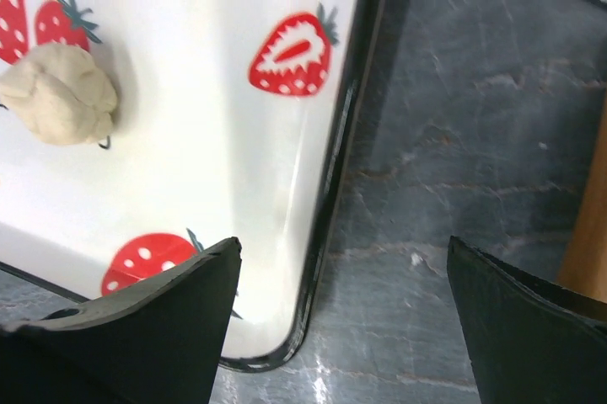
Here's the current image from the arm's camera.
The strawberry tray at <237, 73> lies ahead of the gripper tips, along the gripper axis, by 2.2in.
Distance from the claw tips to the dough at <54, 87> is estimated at 5.3in.
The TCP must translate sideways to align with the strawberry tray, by 1.8in to the left.
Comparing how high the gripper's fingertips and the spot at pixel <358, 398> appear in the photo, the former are higher.
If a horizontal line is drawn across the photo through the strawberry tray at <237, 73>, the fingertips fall below it.
